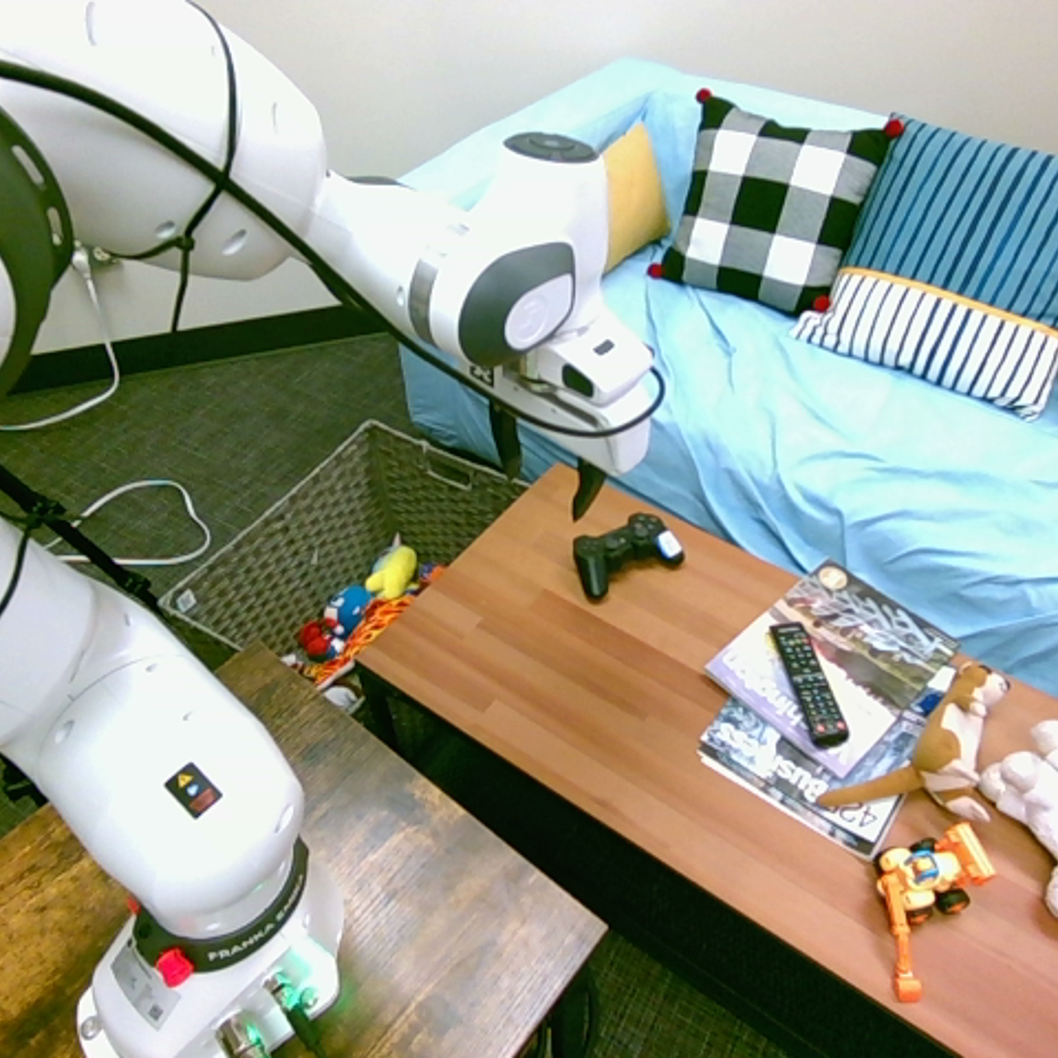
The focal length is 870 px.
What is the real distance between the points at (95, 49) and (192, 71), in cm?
3.9
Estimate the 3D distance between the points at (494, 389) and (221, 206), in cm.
42.9
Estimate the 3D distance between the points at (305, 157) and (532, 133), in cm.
27.7
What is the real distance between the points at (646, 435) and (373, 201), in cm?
28.4
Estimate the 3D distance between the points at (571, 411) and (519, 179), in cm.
20.6
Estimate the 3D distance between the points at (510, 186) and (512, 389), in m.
0.216
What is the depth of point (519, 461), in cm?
86.4
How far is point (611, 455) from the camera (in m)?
0.725
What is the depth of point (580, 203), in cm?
60.1
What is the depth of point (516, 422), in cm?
82.5
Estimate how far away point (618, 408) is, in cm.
68.9
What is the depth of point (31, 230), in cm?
27.2
